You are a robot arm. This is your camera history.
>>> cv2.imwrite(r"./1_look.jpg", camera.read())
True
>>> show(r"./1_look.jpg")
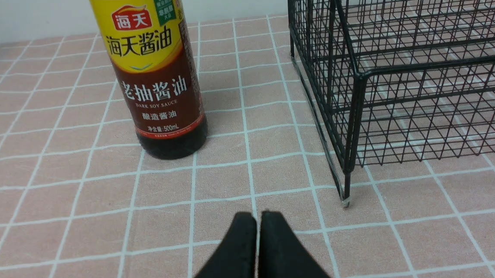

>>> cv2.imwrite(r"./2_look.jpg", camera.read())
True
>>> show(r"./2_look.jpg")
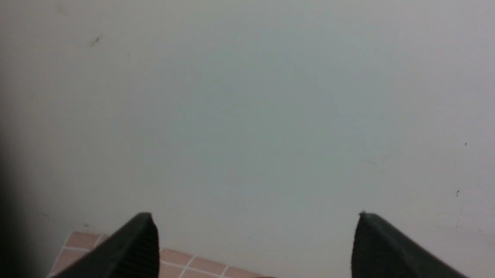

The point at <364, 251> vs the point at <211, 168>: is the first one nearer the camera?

yes

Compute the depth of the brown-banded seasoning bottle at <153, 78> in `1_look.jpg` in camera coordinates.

Its depth is about 31.4 cm.

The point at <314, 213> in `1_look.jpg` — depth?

31.7 cm from the camera.

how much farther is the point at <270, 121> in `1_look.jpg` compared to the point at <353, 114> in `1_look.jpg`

The point at <270, 121> in `1_look.jpg` sits 14.8 cm further back.

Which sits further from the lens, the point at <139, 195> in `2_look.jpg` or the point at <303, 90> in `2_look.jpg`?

The point at <139, 195> in `2_look.jpg` is the more distant one.

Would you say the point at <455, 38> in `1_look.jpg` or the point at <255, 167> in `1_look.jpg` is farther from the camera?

The more distant is the point at <455, 38> in `1_look.jpg`.

